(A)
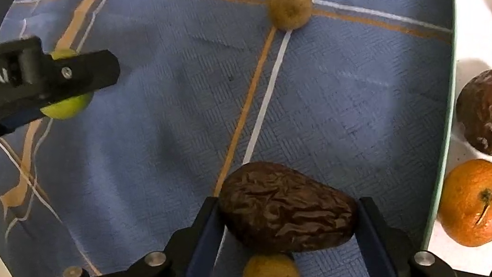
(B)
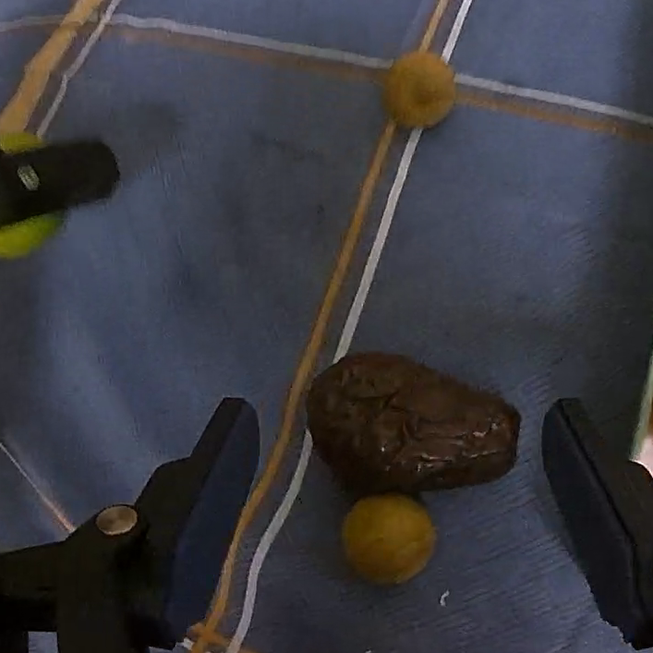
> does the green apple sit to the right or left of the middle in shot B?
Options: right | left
left
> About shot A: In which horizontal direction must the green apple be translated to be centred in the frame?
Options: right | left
right
